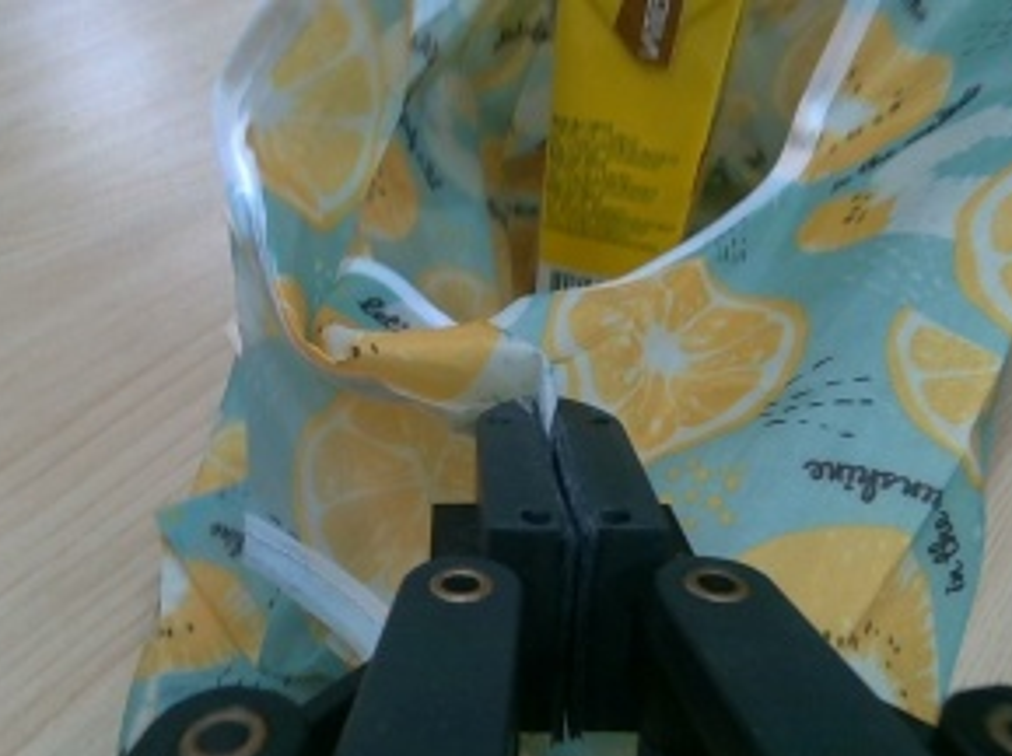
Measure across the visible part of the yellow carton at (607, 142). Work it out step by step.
True size ≈ 3.8 cm
Edge pixels: (551, 138), (701, 149)
Apparent size = √((701 − 551)² + (149 − 138)²) = 150 px
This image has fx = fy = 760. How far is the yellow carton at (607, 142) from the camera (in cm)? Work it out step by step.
Distance from the camera = focal length × true size ÷ apparent size = 760 × 3.8 ÷ 150 = 19.3 cm
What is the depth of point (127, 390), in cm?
23.1
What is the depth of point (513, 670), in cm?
6.1
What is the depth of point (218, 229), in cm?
28.0
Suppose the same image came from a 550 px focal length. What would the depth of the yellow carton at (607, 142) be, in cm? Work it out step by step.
Distance from the camera = focal length × true size ÷ apparent size = 550 × 3.8 ÷ 150 = 13.9 cm
